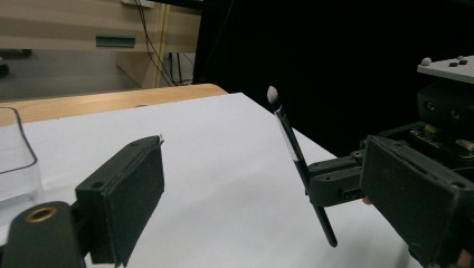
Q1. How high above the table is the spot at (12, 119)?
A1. 9.6 cm

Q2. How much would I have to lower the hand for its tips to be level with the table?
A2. 17.5 cm

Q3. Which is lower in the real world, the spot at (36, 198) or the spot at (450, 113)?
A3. the spot at (36, 198)

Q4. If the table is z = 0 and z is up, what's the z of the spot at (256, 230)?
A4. 0.0 cm

